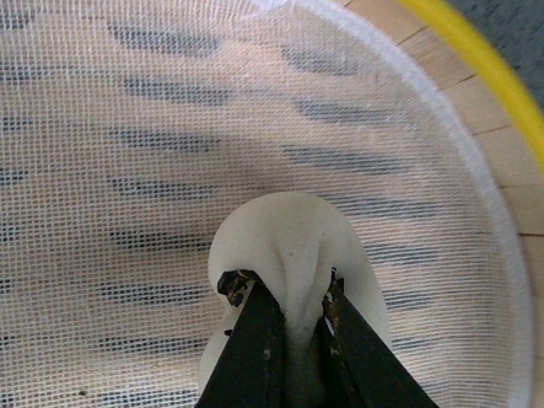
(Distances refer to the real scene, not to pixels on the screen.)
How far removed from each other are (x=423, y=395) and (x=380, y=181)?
0.279 feet

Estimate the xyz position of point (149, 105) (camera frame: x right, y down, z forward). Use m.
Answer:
(-0.032, -0.026, 0.125)

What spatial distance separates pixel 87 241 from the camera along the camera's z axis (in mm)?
120

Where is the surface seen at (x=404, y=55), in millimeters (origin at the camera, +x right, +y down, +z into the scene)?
(35, -39, 130)

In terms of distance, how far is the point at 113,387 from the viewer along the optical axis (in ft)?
0.397

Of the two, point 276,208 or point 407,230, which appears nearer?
point 276,208

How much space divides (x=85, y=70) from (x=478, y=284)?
12.6 centimetres

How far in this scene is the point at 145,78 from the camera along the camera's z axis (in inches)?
4.92

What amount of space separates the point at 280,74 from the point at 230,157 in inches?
1.08

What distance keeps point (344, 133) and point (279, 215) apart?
0.056 m

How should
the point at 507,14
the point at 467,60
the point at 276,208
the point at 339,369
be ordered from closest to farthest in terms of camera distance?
the point at 339,369, the point at 276,208, the point at 467,60, the point at 507,14

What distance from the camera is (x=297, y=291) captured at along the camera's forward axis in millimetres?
84

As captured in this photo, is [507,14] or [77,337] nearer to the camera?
[77,337]

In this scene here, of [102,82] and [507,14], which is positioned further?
[507,14]

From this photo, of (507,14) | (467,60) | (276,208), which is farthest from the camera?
(507,14)

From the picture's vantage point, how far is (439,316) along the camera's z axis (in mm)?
150

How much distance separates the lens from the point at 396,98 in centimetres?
14.1

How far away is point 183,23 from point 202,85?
1.6 centimetres

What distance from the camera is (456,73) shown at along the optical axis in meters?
0.125

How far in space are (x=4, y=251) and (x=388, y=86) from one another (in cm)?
10.9

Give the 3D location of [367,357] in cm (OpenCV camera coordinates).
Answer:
(1.4, 2.3, 7.4)

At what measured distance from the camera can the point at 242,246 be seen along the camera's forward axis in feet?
0.320

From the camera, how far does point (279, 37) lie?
0.428 ft
